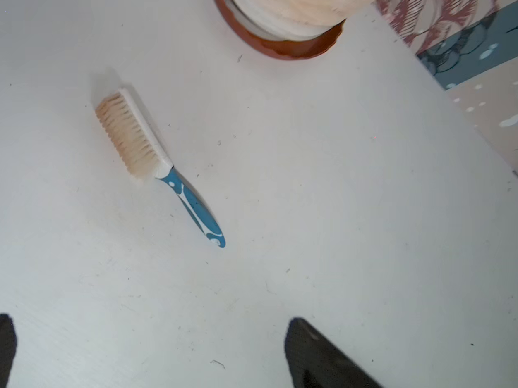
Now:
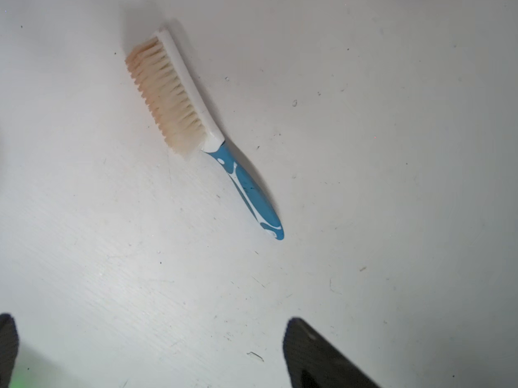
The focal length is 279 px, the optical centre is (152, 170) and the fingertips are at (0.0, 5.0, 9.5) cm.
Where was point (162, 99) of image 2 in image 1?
[125, 135]
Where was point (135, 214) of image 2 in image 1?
[104, 235]
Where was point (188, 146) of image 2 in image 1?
[146, 170]
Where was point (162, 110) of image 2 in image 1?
[125, 144]
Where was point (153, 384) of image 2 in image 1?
out of view
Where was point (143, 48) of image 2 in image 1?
[110, 99]
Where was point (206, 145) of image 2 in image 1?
[159, 170]
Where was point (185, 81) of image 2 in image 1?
[141, 122]
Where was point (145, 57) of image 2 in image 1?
[112, 105]
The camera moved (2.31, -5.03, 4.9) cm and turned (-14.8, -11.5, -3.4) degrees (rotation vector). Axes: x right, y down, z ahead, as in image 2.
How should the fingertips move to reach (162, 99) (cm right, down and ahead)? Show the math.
In image 1: (125, 135)
Lens distortion: small
With the camera's turn undone = (125, 135) rotated by (14.8, 11.5, 3.4) degrees = (186, 57)
Parallax in y = 57 − 99 = -42 px
Pixels from centre = 57 − 170 = -113 px
Depth = (focal length × move down − pixels from centre × move ahead) ÷ parallax = (279 × (-5.03) − (-113) × 4.9) ÷ (-42) = (-1403.37 − (-553.7)) ÷ (-42) = -849.67 ÷ (-42) = 20.2 cm
Right of the camera ≈ 0.7 cm
Down from the camera ≈ -4.8 cm
From the fingertips = (right, down, depth) − fingertips = (0.7, -4.8, 20.2) − (0.0, 5.0, 9.5) = (0.7, -9.8, 10.7) cm
Between the fingers? no
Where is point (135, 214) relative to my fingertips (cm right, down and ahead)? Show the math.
In image 1: (104, 235)
Lens distortion: small
With the camera's turn undone = (104, 235) rotated by (14.8, 11.5, 3.4) degrees = (160, 160)
Parallax in y = 160 − 214 = -54 px
Pixels from centre = 160 − 170 = -10 px
Depth = (focal length × move down − pixels from centre × move ahead) ÷ parallax = (279 × (-5.03) − (-10) × 4.9) ÷ (-54) = (-1403.37 − (-49)) ÷ (-54) = -1354.37 ÷ (-54) = 25.1 cm
Right of the camera ≈ -1.6 cm
Down from the camera ≈ 3.7 cm
From the fingertips = (right, down, depth) − fingertips = (-1.6, 3.7, 25.1) − (0.0, 5.0, 9.5) = (-1.6, -1.3, 15.6) cm
Between the fingers? no
